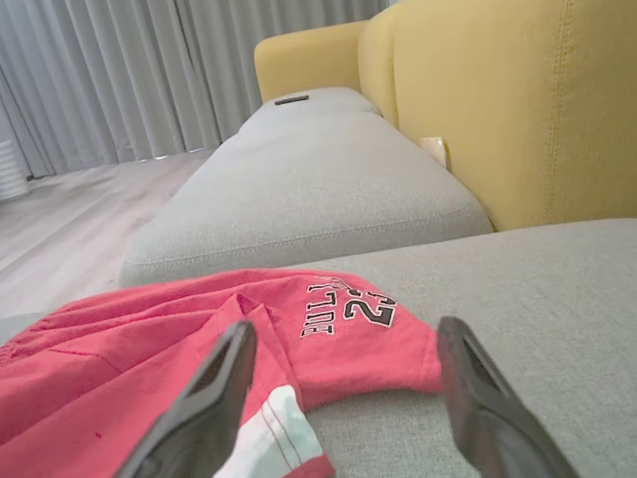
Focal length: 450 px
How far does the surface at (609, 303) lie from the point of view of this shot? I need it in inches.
11.2 inches
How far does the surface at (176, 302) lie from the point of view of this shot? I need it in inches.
11.8 inches
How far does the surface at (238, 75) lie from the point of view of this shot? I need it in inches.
142.3 inches
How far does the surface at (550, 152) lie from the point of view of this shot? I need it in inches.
21.2 inches
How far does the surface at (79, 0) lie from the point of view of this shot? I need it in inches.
135.5 inches
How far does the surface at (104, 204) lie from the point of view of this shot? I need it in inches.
100.1 inches
